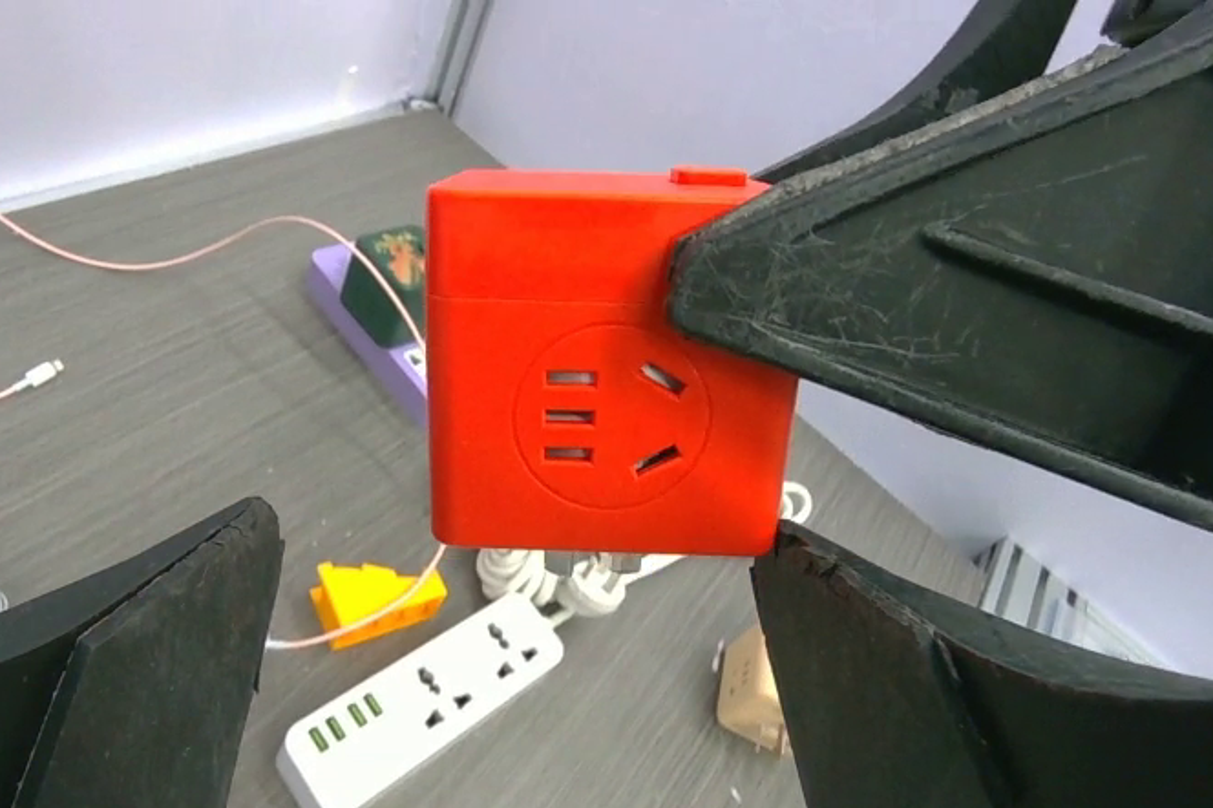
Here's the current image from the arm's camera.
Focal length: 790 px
**With col = 1 - int(2 * x / width), which index would the dark green cube plug get, column 0 or column 1? Format: JSON**
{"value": "column 1"}

**If you cut the picture in two and binned the half with the dark green cube plug, which half, left or right, did you bin? Format: JSON**
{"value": "left"}

**If the camera had to dodge the purple socket strip @ (x=397, y=364), which way should it dodge, right or left? Format: JSON**
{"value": "right"}

**Which way should the camera turn, right or left, for the white power strip @ (x=397, y=717) to leave the frame before whatever is at the centre of the current view does? Format: JSON**
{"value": "right"}

